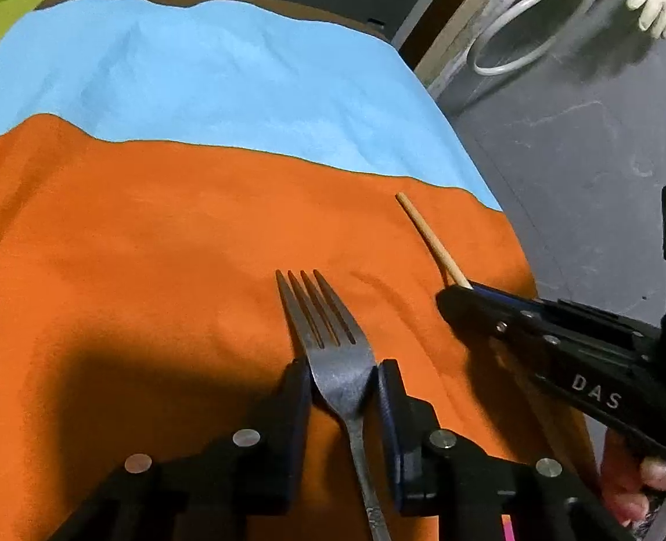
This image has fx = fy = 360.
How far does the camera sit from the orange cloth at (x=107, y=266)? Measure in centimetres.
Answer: The camera is 10.7 centimetres from the orange cloth at (x=107, y=266).
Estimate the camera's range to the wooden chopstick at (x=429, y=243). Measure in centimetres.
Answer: Approximately 18.6 centimetres.
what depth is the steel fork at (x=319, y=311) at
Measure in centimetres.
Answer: The depth is 13.7 centimetres.
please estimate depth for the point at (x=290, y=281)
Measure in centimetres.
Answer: That's 14.2 centimetres.
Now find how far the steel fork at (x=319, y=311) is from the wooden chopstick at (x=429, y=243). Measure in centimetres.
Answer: Approximately 8.2 centimetres.
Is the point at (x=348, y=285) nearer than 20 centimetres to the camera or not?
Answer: yes
